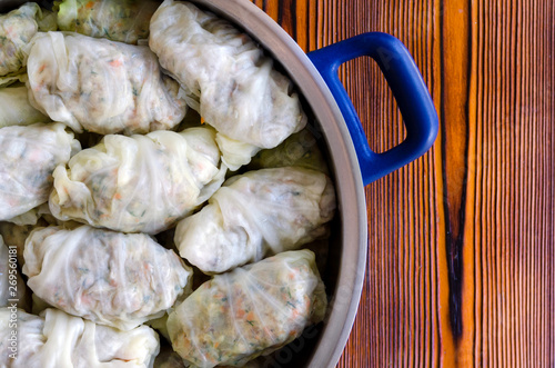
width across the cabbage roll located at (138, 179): 5.6 centimeters
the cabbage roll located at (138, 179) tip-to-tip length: 10.1 centimeters
